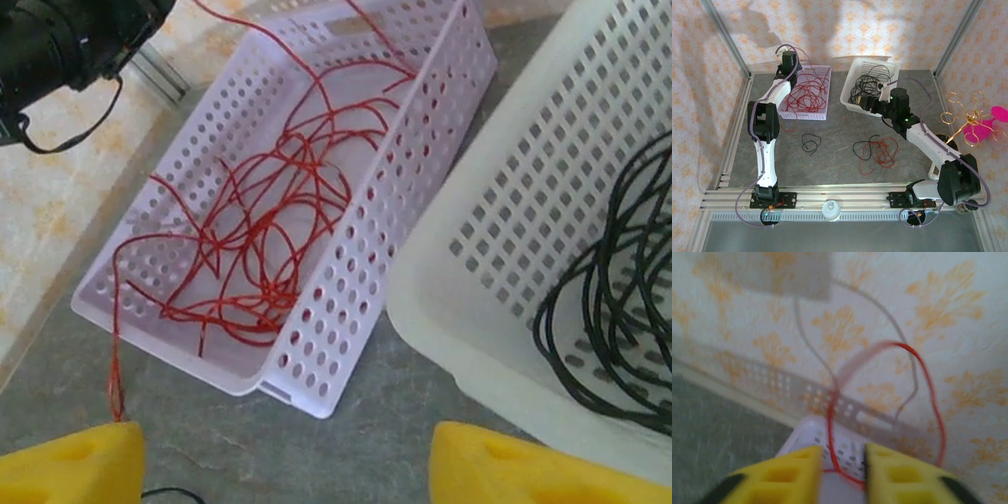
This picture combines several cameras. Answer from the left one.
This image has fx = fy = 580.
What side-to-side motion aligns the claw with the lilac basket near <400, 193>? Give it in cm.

Right 7 cm

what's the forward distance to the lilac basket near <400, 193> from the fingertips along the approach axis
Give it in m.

0.29 m

